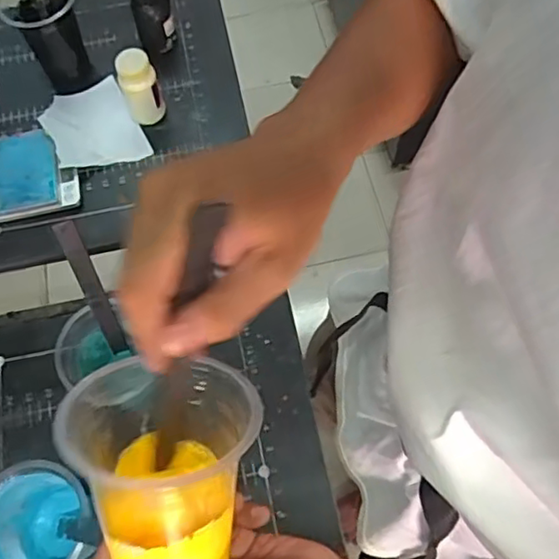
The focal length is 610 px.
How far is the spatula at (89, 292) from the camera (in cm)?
50.7
